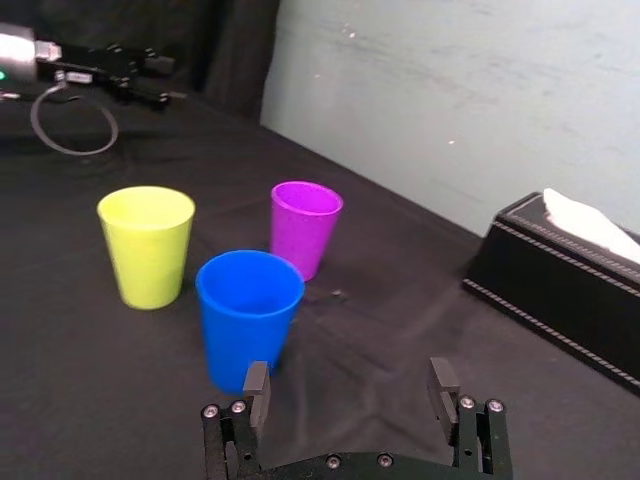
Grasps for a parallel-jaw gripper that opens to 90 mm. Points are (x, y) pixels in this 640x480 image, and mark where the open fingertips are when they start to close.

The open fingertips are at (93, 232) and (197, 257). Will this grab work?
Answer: Yes

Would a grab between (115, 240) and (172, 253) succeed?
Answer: No

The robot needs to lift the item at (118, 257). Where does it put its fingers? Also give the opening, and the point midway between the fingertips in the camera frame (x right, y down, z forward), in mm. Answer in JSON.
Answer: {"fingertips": [[85, 242], [205, 239]], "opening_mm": 85, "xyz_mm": [-134, -4, 300]}

